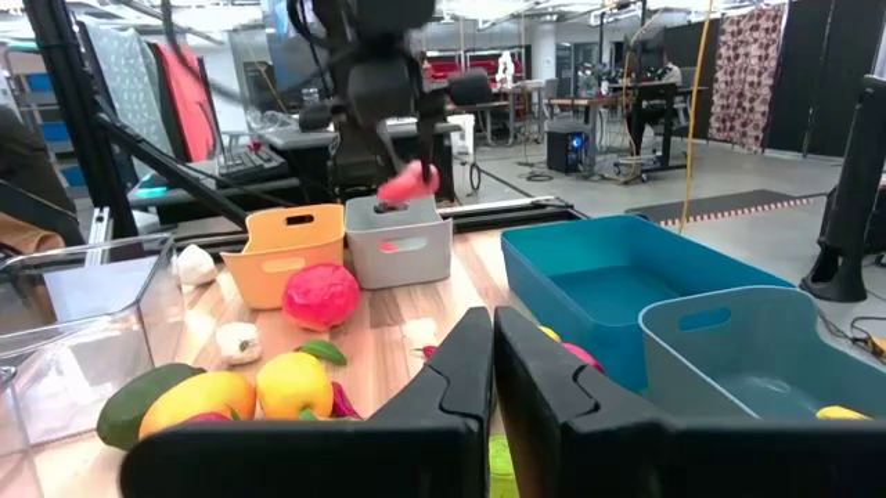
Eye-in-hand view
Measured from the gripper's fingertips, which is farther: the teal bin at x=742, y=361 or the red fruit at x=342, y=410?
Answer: teal bin
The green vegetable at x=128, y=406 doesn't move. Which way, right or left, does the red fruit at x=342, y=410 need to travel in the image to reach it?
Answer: left
